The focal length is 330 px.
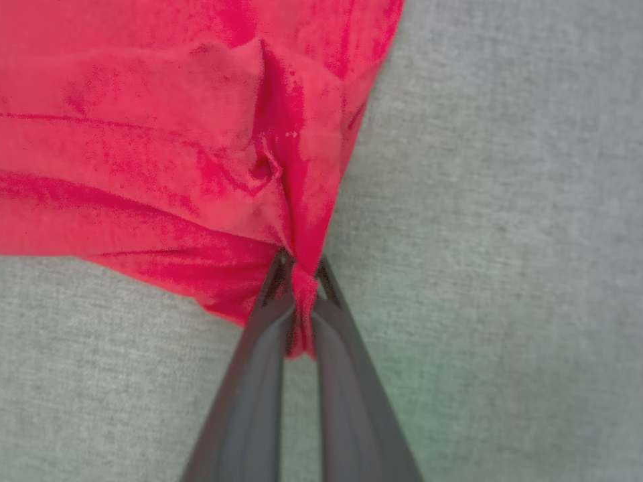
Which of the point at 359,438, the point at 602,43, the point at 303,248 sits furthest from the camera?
the point at 602,43

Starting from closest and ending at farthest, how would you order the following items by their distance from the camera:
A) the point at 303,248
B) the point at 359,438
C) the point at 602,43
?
the point at 359,438, the point at 303,248, the point at 602,43

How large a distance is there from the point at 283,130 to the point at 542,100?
85mm

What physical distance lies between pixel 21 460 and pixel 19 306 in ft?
0.17

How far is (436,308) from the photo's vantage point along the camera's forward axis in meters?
0.10

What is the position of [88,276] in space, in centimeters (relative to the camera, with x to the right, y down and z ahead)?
(-7.3, 1.1, 9.5)

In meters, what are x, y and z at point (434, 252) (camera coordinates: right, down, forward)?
(0.035, 0.003, 0.105)

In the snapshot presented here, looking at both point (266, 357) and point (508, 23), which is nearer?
point (266, 357)

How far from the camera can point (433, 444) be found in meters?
0.11

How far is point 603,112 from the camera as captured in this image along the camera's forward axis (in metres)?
0.11

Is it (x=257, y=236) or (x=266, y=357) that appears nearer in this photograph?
(x=266, y=357)

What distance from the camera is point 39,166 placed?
8.9 cm

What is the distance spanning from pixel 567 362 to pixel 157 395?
13.2 cm

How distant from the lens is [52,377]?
95mm

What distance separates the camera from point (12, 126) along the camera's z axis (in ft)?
0.29

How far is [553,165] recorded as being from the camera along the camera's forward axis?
4.30 inches

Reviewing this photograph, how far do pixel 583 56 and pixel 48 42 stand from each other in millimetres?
172

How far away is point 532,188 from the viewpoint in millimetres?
108

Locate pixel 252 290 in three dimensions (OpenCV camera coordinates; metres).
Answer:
(-0.021, 0.015, 0.098)

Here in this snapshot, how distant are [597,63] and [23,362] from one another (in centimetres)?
21.3

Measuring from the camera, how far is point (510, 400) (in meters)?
0.11

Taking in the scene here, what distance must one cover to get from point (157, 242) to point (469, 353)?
0.336 ft

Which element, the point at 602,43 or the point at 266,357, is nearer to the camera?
the point at 266,357
